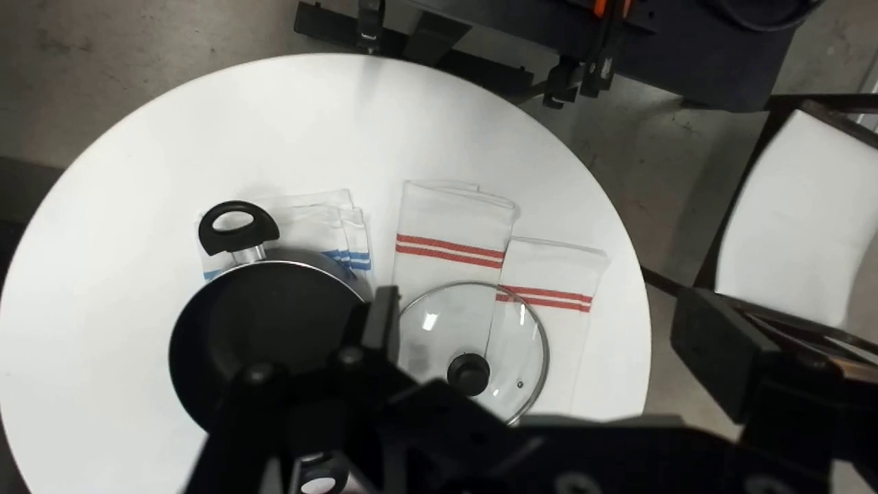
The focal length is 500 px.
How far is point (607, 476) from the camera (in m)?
0.080
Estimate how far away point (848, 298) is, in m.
1.195
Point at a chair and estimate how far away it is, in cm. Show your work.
Pixel: (796, 219)
Edge pixels: (767, 309), (842, 94)
Span in the image = √((842 - 767)² + (309 - 94)²) = 228 px
Actual span ≈ 48.5 cm
Depth = focal length × actual span / span in the image = 500 × 48.5 / 228 = 106.4 cm
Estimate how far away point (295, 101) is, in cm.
64.1
